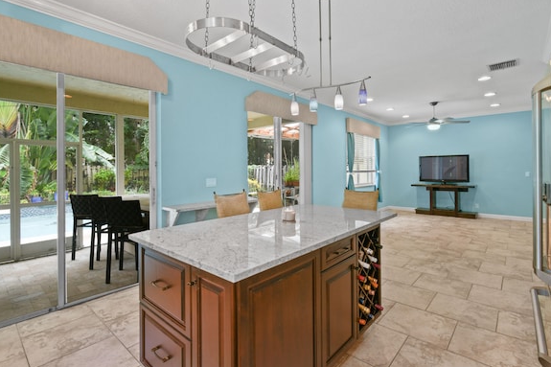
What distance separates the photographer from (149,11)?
7.98 ft

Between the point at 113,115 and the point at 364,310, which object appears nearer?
the point at 364,310

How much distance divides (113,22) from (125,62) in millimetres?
370

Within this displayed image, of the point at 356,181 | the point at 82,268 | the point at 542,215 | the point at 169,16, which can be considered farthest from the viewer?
the point at 356,181

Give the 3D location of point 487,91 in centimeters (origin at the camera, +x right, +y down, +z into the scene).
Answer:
(399, -174, 517)

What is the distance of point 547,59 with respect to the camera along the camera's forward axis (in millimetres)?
3444

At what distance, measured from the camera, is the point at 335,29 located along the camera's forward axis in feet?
9.20

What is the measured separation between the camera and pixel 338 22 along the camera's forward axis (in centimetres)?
268

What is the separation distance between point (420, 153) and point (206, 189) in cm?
695

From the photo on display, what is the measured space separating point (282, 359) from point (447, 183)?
7782 millimetres

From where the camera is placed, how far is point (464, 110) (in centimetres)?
690

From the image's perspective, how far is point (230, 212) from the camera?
2.73 metres

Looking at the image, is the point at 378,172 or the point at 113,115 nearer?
the point at 113,115

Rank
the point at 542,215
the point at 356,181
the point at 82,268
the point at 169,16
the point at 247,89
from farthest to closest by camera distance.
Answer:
the point at 356,181
the point at 247,89
the point at 82,268
the point at 169,16
the point at 542,215

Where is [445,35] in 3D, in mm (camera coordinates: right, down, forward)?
(1860, -1622, 2993)

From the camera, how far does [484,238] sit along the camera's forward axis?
508cm

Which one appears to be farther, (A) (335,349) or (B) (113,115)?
(B) (113,115)

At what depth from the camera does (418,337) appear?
215 cm

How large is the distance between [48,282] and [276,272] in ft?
9.29

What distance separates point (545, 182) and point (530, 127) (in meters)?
6.60

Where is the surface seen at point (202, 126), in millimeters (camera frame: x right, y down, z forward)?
(-920, -714, 3408)

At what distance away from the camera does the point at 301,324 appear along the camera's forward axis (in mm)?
1418

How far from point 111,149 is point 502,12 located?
14.3 ft
